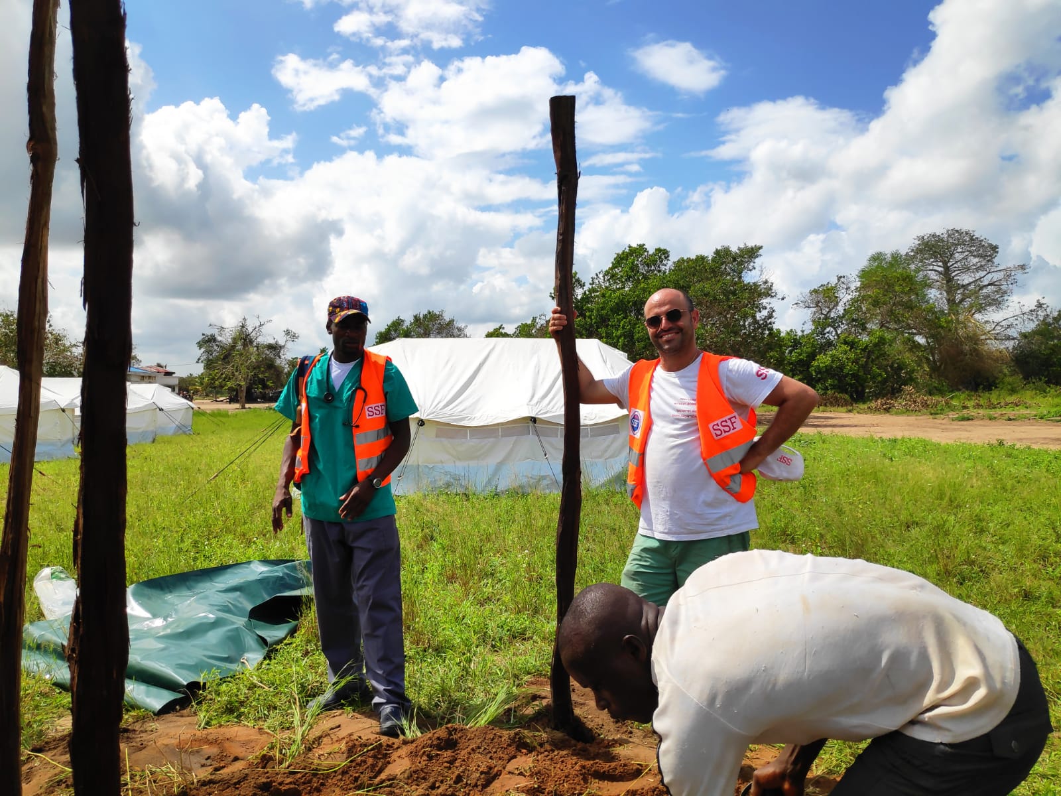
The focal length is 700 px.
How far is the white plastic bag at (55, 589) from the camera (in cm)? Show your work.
Edge pixels: (55, 566), (55, 619)
Physical size ≈ 36.0 cm
Size in pixels = 619 − 566 = 53 px
Distance from the camera = focal length × physical size / size in pixels = 700 × 36.0 / 53 = 475.5 cm
